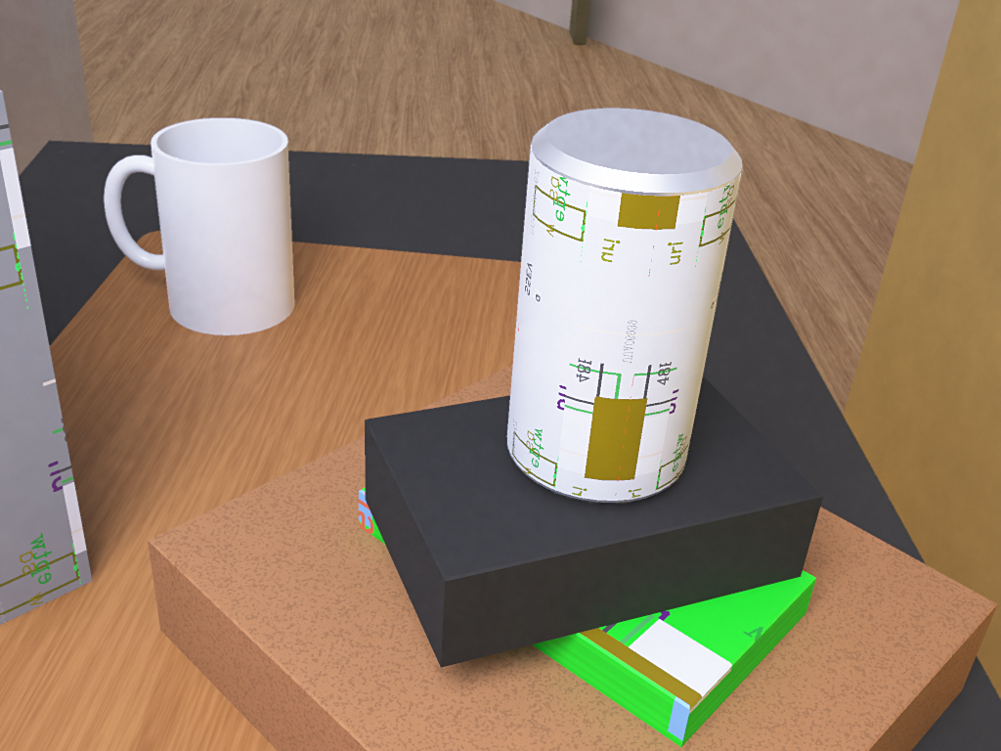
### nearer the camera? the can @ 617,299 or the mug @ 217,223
can

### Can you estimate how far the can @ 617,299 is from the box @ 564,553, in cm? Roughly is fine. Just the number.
9

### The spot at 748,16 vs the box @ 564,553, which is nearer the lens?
box @ 564,553

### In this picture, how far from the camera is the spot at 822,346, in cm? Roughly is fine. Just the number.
197

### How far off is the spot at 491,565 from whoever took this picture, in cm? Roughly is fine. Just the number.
35

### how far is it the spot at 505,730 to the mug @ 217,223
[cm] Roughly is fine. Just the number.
38

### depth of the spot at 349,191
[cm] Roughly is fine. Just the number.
88

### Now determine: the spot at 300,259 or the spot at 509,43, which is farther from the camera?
spot at 509,43

